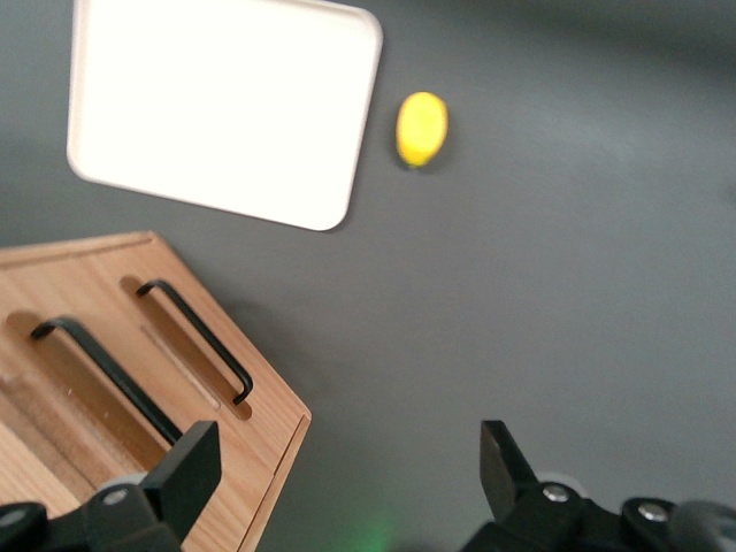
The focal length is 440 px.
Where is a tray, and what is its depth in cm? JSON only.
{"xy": [220, 109], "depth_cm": 56.2}
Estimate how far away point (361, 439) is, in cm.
64.3
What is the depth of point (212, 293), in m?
0.62
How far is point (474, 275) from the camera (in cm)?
58.1
